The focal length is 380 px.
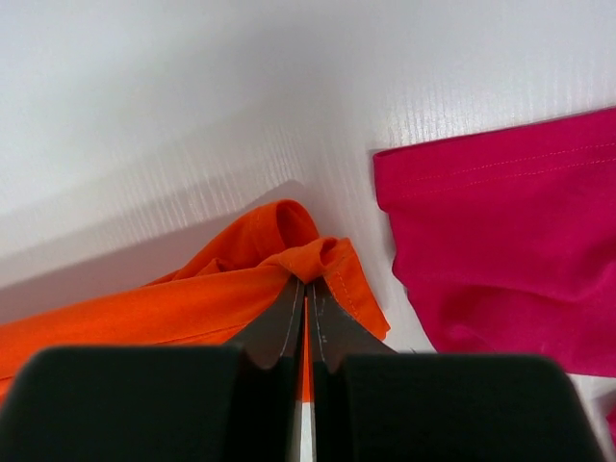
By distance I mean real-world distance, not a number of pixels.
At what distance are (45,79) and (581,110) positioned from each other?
26.0 cm

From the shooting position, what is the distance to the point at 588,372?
0.621ft

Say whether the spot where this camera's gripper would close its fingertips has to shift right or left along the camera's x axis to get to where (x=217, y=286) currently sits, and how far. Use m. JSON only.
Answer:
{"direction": "left", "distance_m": 0.042}

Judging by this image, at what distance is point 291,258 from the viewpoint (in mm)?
142

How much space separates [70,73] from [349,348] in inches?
7.85

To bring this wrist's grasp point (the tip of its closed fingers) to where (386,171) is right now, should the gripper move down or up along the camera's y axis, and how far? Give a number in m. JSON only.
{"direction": "up", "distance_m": 0.049}

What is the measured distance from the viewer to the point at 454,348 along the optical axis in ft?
0.67

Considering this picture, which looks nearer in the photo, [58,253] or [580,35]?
[580,35]

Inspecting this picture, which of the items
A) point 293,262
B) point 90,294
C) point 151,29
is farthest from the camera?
point 90,294

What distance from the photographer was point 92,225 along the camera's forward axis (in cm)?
21.6

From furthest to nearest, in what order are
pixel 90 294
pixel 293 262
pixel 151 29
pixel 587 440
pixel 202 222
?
pixel 90 294
pixel 202 222
pixel 151 29
pixel 293 262
pixel 587 440

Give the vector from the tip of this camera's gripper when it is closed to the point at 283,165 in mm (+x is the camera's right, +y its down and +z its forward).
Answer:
(-12, -54, 42)

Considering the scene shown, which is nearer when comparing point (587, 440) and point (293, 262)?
point (587, 440)

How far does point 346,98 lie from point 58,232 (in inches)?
7.20

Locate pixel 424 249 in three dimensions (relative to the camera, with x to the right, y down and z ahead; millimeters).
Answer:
(58, 7, 187)

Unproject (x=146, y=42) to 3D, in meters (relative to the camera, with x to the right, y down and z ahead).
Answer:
(-0.078, -0.092, 0.178)

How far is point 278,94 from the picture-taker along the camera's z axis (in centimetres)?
18.0

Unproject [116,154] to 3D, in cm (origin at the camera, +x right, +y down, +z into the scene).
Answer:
(-10.3, -4.4, 19.9)

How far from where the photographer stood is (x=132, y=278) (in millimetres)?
226

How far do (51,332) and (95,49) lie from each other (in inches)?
6.08

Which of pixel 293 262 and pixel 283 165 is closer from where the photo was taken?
pixel 293 262

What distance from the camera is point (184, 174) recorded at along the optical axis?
7.84 inches

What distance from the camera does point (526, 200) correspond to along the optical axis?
17.9 centimetres

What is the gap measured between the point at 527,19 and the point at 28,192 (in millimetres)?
269

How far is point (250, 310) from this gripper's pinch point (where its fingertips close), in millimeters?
40

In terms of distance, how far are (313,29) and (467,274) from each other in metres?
0.14

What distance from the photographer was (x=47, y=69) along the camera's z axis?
7.39 inches
